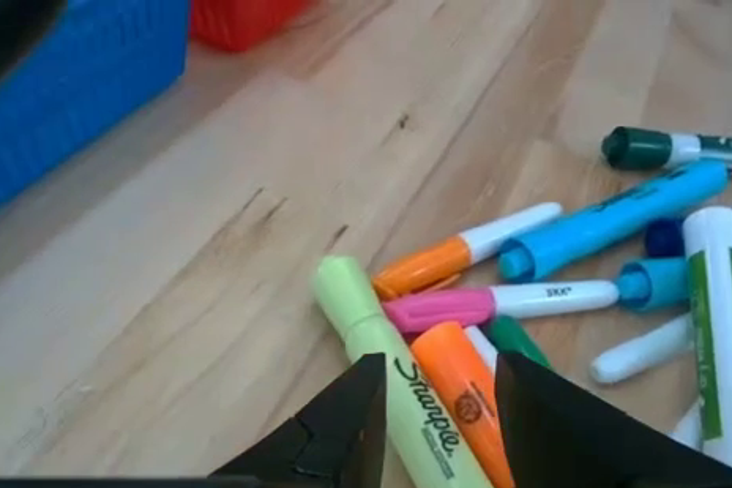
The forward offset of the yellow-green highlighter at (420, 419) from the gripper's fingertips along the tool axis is 2 centimetres.
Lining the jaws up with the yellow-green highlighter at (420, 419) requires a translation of 0 centimetres left and 2 centimetres down.
